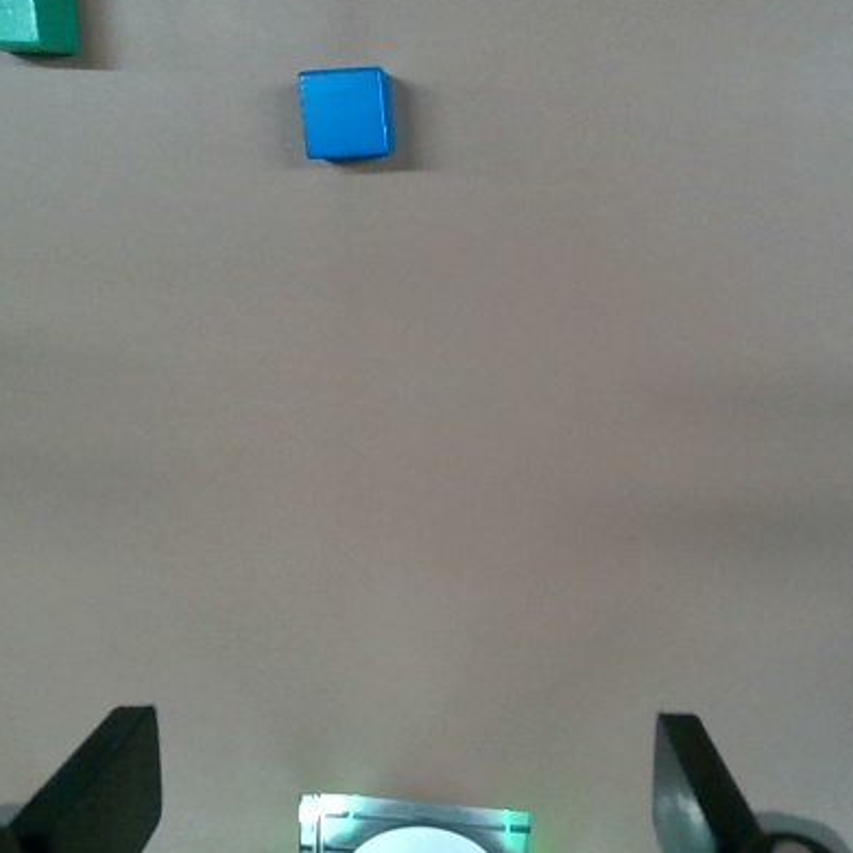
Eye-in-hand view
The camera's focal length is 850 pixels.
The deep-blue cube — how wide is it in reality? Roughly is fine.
5 cm
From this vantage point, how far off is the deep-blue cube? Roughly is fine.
50 cm
